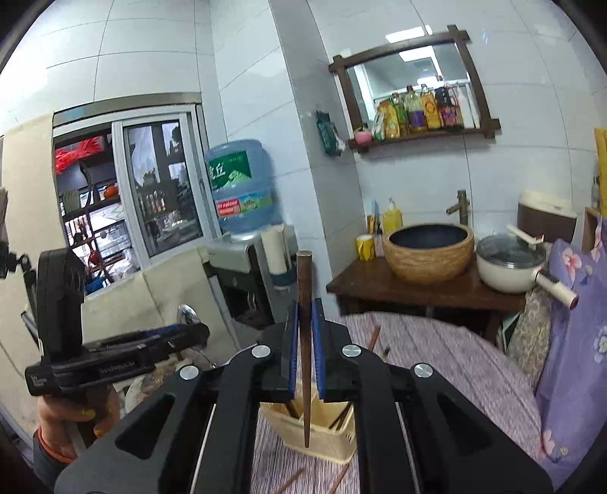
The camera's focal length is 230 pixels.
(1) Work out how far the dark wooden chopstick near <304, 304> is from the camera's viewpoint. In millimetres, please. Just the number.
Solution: 119
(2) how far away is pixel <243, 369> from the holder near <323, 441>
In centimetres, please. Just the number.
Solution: 29.4
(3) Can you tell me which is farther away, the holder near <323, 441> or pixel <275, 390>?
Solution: holder near <323, 441>
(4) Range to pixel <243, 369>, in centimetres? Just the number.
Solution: 6.9
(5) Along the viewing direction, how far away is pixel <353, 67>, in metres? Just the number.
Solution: 0.963
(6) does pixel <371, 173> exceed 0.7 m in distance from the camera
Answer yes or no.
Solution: Yes
